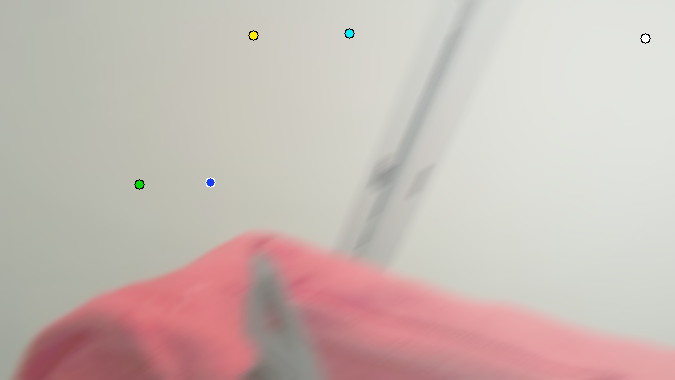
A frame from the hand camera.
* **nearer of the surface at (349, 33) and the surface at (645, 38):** the surface at (349, 33)
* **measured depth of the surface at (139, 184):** 18.8 in
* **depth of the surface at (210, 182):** 19.8 in
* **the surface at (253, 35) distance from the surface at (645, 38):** 16.5 in
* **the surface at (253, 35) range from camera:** 18.6 in
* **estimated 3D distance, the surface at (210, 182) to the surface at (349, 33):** 7.6 in
